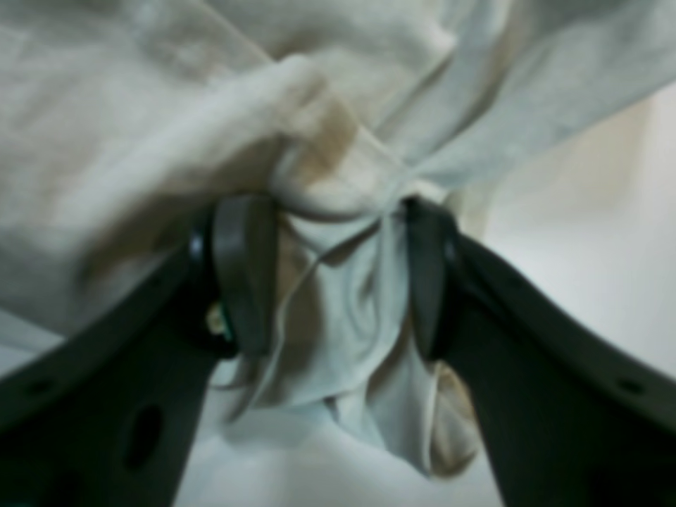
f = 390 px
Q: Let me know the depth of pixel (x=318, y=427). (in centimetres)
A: Around 15 cm
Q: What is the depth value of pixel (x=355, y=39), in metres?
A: Around 0.10 m
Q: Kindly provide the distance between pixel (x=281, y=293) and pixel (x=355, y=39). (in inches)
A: Around 3 in
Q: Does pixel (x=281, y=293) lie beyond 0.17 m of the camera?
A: No
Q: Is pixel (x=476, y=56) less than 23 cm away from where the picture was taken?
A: Yes
